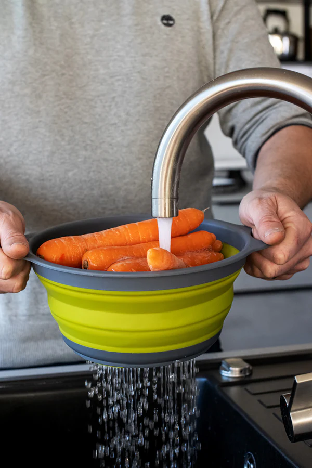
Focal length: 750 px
[INFO] the carrot near (115, 237) size along longest axis: 19.8 centimetres
[INFO] the collapsible colander-the carrot near (115, 237) closer to camera: The collapsible colander
[INFO] d(the collapsible colander near (142, 299), the grey colander base near (141, 356)): 7.7 centimetres
